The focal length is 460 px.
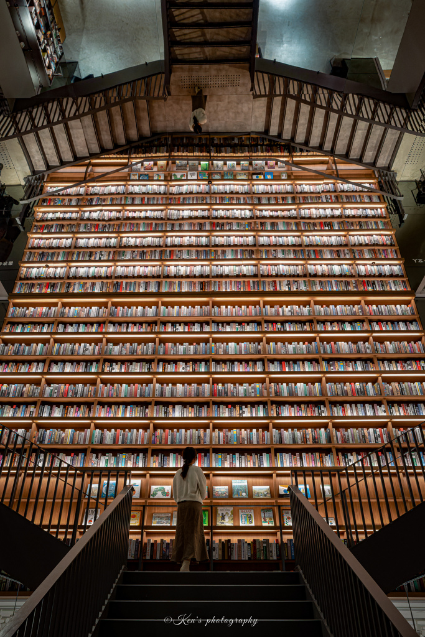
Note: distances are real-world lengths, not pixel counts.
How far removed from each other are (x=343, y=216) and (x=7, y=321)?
187 inches

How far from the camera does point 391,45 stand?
7746 millimetres

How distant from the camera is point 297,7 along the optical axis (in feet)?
25.0

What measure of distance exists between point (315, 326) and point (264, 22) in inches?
221

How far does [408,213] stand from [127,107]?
4.49 metres

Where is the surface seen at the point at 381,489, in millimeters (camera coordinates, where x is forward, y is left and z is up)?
(4484, -1668, -1689)

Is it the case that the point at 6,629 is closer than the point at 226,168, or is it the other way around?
the point at 6,629

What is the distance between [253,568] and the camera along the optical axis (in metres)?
4.12

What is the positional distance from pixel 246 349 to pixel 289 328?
609mm

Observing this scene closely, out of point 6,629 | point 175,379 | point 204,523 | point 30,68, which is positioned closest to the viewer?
point 6,629

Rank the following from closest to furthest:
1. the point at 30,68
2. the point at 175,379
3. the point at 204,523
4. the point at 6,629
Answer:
1. the point at 6,629
2. the point at 204,523
3. the point at 175,379
4. the point at 30,68

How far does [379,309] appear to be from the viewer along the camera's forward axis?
5.67 m

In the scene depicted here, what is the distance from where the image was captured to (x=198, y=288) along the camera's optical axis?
585 cm

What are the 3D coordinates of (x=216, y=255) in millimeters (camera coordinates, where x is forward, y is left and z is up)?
(6207, -51, 853)

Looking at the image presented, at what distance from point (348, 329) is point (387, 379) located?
2.44 feet

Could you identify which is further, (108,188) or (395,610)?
(108,188)

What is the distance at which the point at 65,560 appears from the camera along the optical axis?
205 centimetres

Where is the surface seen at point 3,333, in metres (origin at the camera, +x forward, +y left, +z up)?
(5.50, 2.53, -0.18)

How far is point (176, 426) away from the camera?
4.92 meters

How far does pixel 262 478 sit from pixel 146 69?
227 inches

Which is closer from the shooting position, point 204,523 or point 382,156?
point 204,523

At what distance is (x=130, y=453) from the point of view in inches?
190

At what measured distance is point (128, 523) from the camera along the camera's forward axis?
3406mm
